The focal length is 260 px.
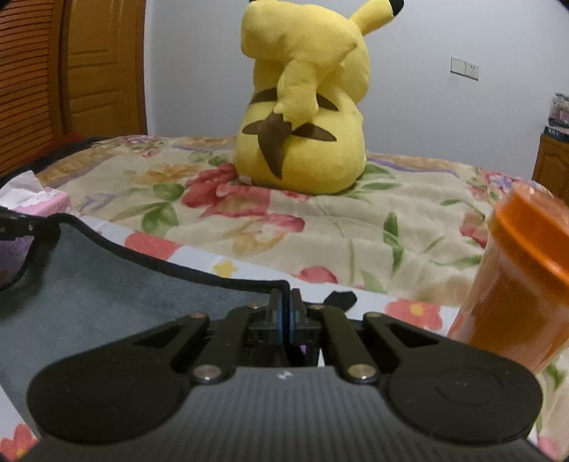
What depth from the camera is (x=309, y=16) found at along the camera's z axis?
0.292m

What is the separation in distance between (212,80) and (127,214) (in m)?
1.323

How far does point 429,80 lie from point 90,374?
4.909 feet

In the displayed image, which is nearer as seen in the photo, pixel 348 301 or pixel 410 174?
pixel 348 301

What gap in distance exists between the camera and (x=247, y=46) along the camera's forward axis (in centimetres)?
35.0

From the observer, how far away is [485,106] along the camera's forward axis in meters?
0.979

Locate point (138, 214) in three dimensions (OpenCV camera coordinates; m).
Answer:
(-0.229, -0.029, 0.362)

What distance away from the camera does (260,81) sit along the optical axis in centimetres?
41.1

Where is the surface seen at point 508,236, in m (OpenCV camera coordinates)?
(0.087, 0.001, 0.076)

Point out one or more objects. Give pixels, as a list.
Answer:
- orange plastic jar (515,280)

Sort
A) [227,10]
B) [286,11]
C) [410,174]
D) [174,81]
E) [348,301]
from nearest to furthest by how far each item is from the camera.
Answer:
[348,301] < [286,11] < [410,174] < [227,10] < [174,81]

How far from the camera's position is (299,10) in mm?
295

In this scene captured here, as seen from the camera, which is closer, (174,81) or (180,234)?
(180,234)

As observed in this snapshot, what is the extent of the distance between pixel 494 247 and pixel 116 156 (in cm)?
77.5

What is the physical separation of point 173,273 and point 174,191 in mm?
264

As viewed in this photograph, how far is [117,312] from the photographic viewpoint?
0.167 metres

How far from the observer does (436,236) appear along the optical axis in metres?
0.332

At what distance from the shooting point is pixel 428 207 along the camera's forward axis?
1.332 feet
